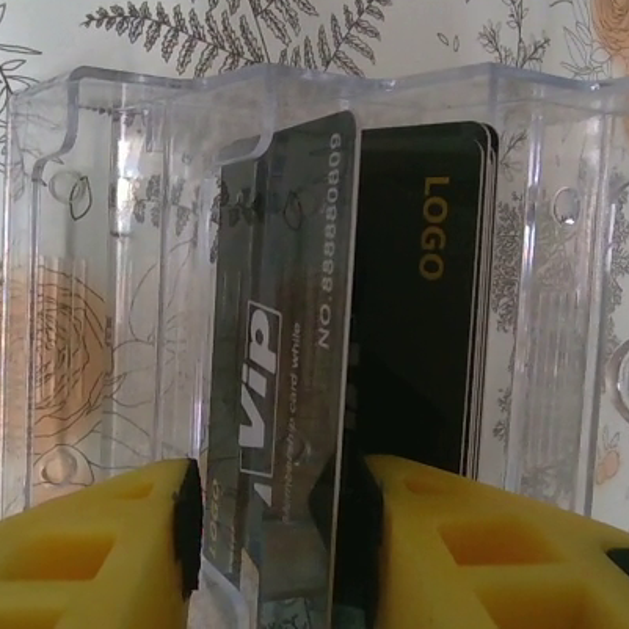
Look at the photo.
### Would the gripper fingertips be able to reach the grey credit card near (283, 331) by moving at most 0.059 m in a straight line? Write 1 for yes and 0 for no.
1

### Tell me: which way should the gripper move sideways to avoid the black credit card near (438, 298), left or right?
left

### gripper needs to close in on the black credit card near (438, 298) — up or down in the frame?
up

